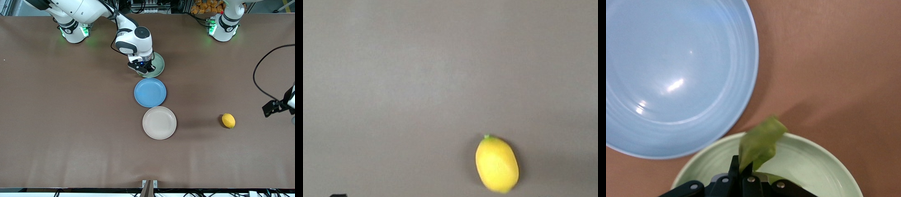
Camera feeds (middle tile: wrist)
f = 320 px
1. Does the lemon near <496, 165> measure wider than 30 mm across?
Yes
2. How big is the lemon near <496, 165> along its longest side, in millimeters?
96
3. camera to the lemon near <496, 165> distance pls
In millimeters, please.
486
